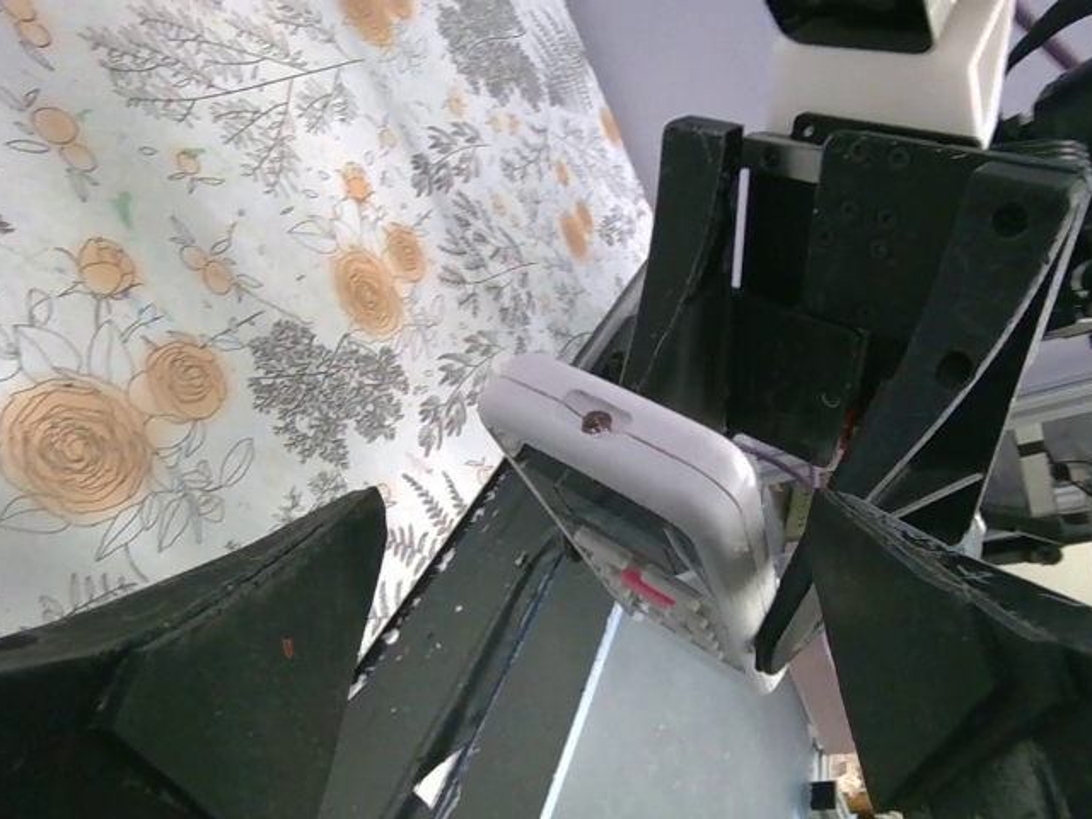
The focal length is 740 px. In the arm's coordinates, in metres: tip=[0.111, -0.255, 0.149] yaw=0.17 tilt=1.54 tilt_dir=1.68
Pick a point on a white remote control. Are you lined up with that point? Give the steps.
White remote control: pixel (645, 485)
Going straight down, the gripper lands at: (156, 624)
Gap right in the picture ≈ -0.022 m, ignoring height (the point only appears right of the landing spot because of the viewpoint)
Gap up in the picture ≈ -0.012 m, ignoring height (the point only appears above the landing spot because of the viewpoint)
Picture right, in the arm's axes = (cos(yaw), sin(yaw)) = (cos(0.17), sin(0.17)) = (0.986, 0.169)
Picture up, in the arm's axes = (-sin(yaw), cos(yaw)) = (-0.169, 0.986)
Move = gap right * picture right + gap up * picture up = -0.022 * (0.986, 0.169) + (-0.012) * (-0.169, 0.986) = (-0.020, -0.016) m
Goal = tip + move = (0.111, -0.255) + (-0.020, -0.016) = (0.091, -0.271) m
Distance to move = sqrt((-0.020)^2 + (-0.016)^2) = 0.026 m
Lined up (within 0.02 m)? 0.026 >= 0.02, so no
